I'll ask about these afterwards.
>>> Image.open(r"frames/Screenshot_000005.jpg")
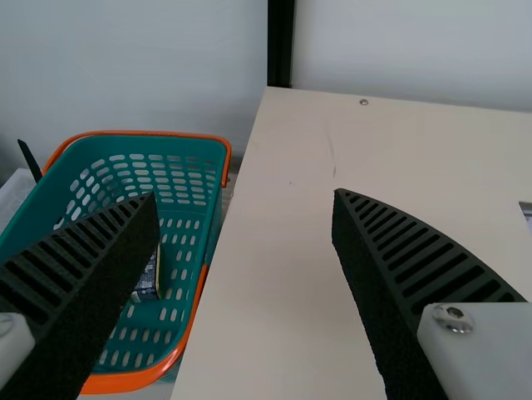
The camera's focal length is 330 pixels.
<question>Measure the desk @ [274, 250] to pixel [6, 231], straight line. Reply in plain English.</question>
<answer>Measured point to point, the desk @ [274, 250] and pixel [6, 231] are 33.3 cm apart.</answer>
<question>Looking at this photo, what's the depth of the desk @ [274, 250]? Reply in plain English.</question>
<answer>Seen from the camera, the desk @ [274, 250] lies at a depth of 36.2 cm.</answer>
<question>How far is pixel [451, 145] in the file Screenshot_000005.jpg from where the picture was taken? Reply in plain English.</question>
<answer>The distance between the lens and pixel [451, 145] in the file Screenshot_000005.jpg is 47.2 cm.</answer>
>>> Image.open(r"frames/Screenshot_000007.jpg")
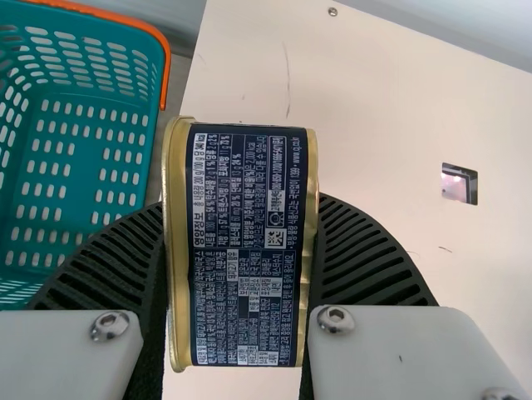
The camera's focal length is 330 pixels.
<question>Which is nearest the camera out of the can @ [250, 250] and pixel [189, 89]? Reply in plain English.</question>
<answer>In the depth comparison of the can @ [250, 250] and pixel [189, 89], the closer one is the can @ [250, 250].</answer>
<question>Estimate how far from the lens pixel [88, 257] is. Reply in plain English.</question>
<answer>The image puts pixel [88, 257] at a depth of 9.1 cm.</answer>
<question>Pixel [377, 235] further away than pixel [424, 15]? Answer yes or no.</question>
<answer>No.</answer>
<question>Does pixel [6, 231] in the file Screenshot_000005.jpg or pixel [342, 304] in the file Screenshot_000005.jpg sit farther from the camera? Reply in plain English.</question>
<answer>Checking pixel [6, 231] in the file Screenshot_000005.jpg against pixel [342, 304] in the file Screenshot_000005.jpg, the farther from the camera turns out to be pixel [6, 231] in the file Screenshot_000005.jpg.</answer>
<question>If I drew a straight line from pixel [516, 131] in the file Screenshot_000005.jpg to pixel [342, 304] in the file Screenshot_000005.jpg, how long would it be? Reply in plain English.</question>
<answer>Pixel [516, 131] in the file Screenshot_000005.jpg and pixel [342, 304] in the file Screenshot_000005.jpg sit about 40.8 cm from each other.</answer>
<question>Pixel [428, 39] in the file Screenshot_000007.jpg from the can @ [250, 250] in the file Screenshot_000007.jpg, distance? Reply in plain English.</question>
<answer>In the real scene, pixel [428, 39] in the file Screenshot_000007.jpg and the can @ [250, 250] in the file Screenshot_000007.jpg are separated by 54.4 cm, point to point.</answer>
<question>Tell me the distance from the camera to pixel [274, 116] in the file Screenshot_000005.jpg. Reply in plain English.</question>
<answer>The estimated depth of pixel [274, 116] in the file Screenshot_000005.jpg from the camera is 51.2 cm.</answer>
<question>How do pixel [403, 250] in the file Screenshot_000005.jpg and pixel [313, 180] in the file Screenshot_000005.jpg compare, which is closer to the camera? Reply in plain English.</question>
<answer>From the camera's viewpoint, the closer of pixel [403, 250] in the file Screenshot_000005.jpg and pixel [313, 180] in the file Screenshot_000005.jpg is pixel [403, 250] in the file Screenshot_000005.jpg.</answer>
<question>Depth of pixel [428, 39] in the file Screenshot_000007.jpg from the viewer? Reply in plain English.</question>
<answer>The depth at pixel [428, 39] in the file Screenshot_000007.jpg is 50.5 cm.</answer>
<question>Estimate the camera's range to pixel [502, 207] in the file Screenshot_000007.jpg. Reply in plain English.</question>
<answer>Along the camera's viewing axis, pixel [502, 207] in the file Screenshot_000007.jpg is 46.8 cm out.</answer>
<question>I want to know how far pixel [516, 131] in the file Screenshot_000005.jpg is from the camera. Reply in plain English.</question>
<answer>Pixel [516, 131] in the file Screenshot_000005.jpg sits 49.3 cm from the camera.</answer>
